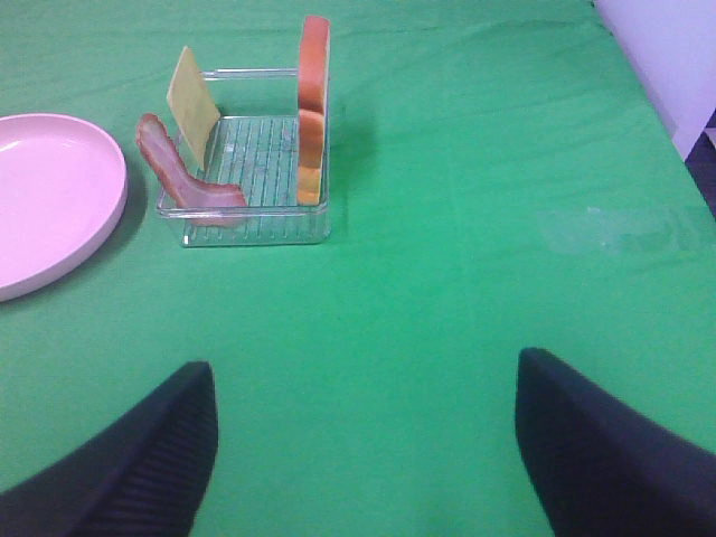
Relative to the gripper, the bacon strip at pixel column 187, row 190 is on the left.
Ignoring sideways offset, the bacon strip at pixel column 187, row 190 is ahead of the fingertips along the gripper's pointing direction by 0.36 m.
